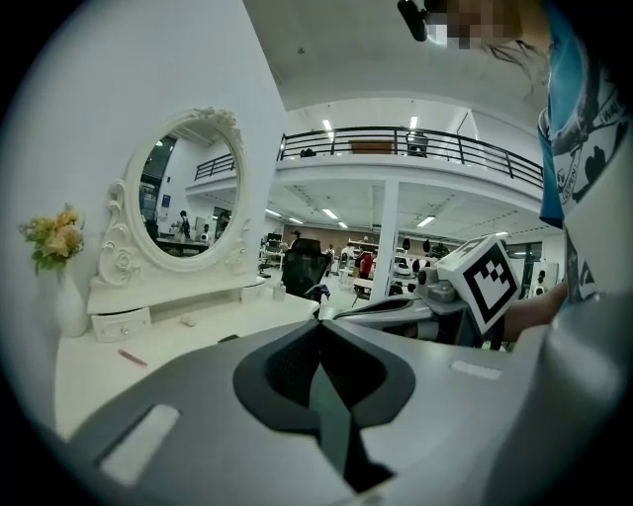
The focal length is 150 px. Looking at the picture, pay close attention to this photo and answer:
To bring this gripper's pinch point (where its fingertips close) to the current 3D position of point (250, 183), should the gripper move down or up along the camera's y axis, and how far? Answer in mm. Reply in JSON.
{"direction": "up", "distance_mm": 407}

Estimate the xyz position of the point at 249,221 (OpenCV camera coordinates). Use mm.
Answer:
(-375, -156, 762)

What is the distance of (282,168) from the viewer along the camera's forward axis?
9.808ft

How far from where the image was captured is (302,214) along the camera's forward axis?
526.5cm

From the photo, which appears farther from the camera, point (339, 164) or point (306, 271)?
point (339, 164)

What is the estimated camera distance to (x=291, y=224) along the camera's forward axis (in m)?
5.644

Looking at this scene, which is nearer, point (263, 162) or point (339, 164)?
point (263, 162)

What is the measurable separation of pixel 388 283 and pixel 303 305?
1.997 meters

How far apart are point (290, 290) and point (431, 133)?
3.738m

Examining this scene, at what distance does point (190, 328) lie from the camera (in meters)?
0.349

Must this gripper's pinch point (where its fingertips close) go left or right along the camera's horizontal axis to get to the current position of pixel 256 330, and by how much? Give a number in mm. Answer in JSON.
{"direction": "left", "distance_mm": 217}

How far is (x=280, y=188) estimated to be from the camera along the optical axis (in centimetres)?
359.1

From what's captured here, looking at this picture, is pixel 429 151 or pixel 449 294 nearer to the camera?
pixel 449 294

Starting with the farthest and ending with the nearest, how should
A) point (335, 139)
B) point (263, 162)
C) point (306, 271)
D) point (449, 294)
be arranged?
point (335, 139) → point (306, 271) → point (263, 162) → point (449, 294)

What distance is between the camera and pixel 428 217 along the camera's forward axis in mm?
3626

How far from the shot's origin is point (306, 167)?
2818 mm

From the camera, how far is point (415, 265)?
264.4cm

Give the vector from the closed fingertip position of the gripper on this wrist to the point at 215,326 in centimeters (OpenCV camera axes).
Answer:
(-34.9, 19.9, 29.3)

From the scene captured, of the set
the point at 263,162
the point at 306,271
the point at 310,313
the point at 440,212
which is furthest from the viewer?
the point at 440,212

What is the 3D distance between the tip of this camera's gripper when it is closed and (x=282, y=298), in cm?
69.7

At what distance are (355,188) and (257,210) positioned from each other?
2708 millimetres

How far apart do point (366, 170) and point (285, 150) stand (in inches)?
84.71

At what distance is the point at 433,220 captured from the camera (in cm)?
374.5

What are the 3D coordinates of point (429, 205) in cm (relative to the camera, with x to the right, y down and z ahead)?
(279.3, -114.3, 316.8)

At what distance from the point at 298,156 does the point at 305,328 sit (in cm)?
390.6

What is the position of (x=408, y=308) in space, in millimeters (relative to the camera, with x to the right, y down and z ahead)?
(88, 58, 128)

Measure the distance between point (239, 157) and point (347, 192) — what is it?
3.159 meters
